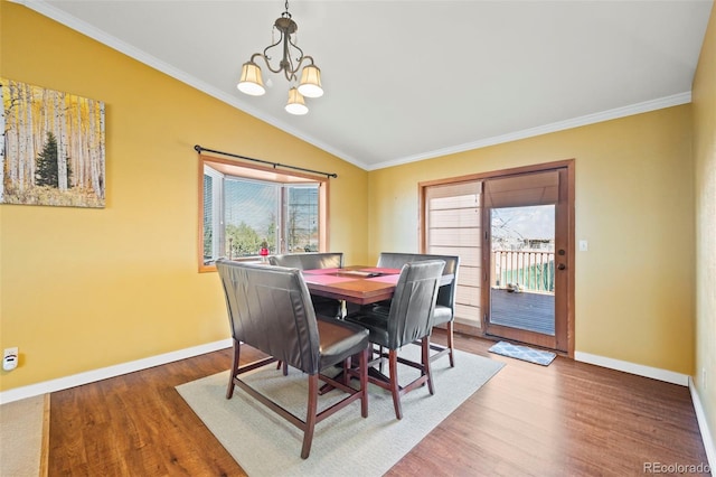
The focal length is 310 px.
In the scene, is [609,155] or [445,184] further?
[445,184]

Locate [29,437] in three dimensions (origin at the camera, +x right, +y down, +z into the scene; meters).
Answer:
(-1.95, 1.18, 1.82)

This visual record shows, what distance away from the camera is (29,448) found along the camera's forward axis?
1718mm

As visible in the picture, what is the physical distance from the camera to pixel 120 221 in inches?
105

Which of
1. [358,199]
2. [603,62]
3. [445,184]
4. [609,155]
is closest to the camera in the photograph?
[603,62]

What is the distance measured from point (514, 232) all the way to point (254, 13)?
3.17 m

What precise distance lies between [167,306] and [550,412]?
3.29m

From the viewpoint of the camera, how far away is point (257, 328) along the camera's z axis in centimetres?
192

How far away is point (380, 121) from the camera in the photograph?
3.46 m

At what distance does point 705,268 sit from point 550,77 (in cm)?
164

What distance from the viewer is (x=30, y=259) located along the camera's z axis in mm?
2293

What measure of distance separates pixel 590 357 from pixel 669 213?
1415 millimetres

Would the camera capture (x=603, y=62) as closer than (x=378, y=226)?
Yes

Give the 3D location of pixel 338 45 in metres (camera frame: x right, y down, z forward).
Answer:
(-0.15, -1.50, 2.38)

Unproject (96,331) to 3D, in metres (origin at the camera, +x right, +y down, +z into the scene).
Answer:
(-2.19, 0.78, 2.57)

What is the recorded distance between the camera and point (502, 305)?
11.6ft

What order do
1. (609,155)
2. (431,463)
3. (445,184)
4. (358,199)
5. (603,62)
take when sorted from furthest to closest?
(358,199)
(445,184)
(609,155)
(603,62)
(431,463)

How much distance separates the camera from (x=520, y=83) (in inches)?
98.8

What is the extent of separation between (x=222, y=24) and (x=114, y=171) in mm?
1527

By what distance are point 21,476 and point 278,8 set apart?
3.07m

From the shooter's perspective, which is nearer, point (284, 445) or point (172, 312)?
point (284, 445)

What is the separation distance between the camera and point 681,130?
2443 mm

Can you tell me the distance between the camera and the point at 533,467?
158 centimetres
